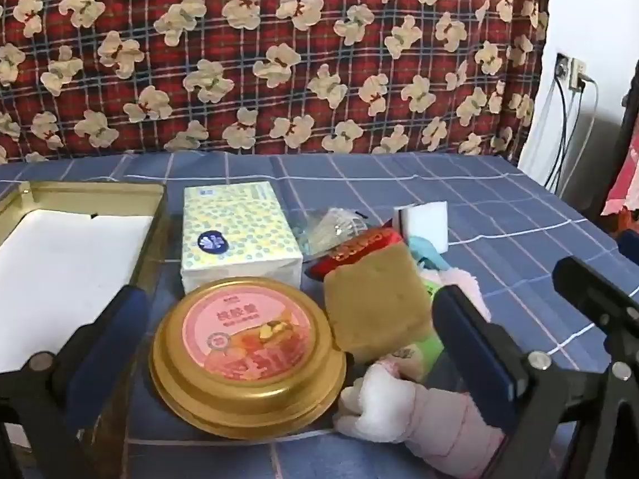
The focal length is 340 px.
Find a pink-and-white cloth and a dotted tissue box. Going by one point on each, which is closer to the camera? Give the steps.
Pink-and-white cloth: pixel (417, 418), depth ≈ 14.4 cm
Dotted tissue box: pixel (238, 239), depth ≈ 26.3 cm
Comparison: 14.4 < 26.3
Closer: pink-and-white cloth
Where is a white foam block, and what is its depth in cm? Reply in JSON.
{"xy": [422, 225], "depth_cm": 31.9}
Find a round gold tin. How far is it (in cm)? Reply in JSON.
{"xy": [246, 354], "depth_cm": 17.0}
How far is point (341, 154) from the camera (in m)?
0.61
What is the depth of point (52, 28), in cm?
37.9
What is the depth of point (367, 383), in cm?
16.1
